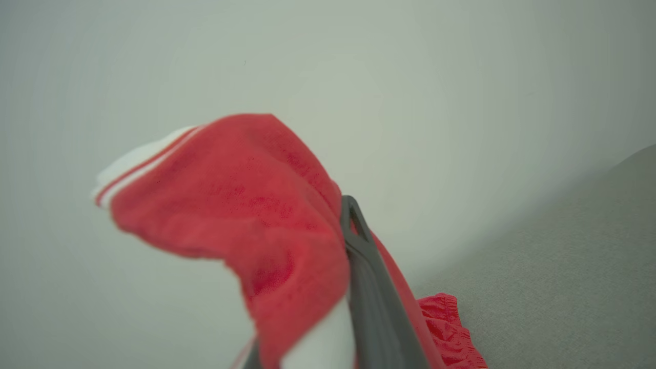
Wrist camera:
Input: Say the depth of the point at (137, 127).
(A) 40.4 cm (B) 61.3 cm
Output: (A)
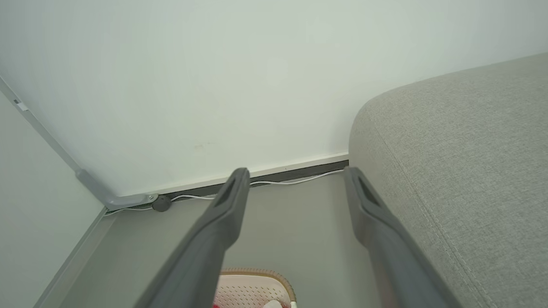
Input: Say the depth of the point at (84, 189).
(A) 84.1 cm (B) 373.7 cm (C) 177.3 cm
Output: (A)
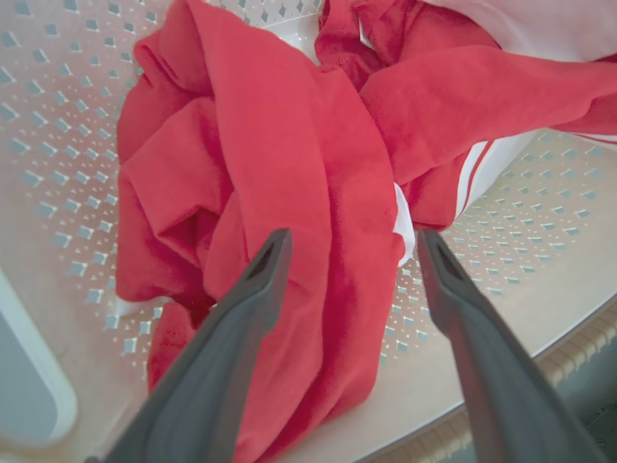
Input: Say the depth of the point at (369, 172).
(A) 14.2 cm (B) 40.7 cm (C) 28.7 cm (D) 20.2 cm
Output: (A)
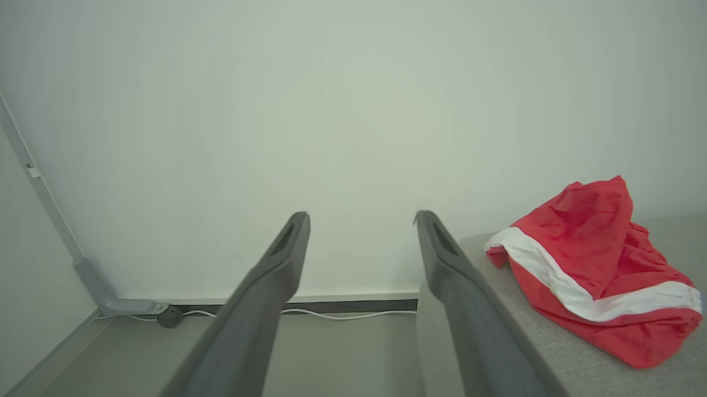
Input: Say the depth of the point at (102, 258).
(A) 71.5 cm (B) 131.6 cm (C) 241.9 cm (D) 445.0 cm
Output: (A)
